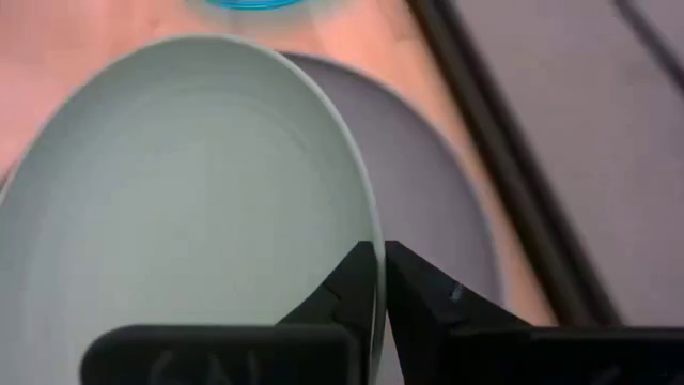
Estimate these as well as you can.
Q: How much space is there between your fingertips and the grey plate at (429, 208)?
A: ~2.9 inches.
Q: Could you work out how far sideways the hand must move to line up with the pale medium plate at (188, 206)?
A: Left: 2.8 inches.
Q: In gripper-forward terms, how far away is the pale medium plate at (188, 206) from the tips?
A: ~1.1 inches.
